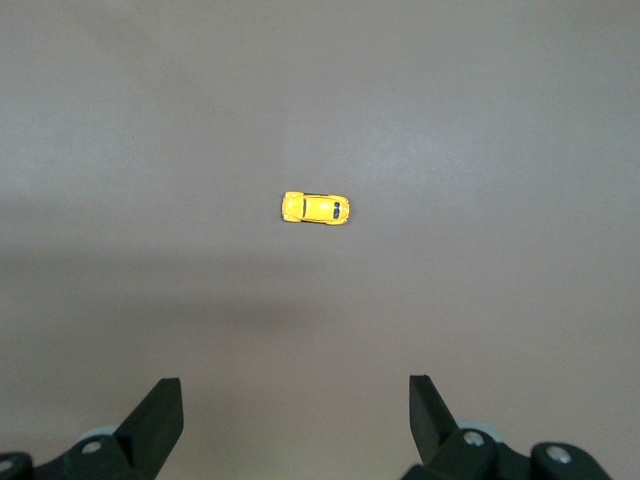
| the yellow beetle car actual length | 10.6 cm |
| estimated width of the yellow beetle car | 4.3 cm |
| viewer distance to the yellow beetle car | 59.9 cm |
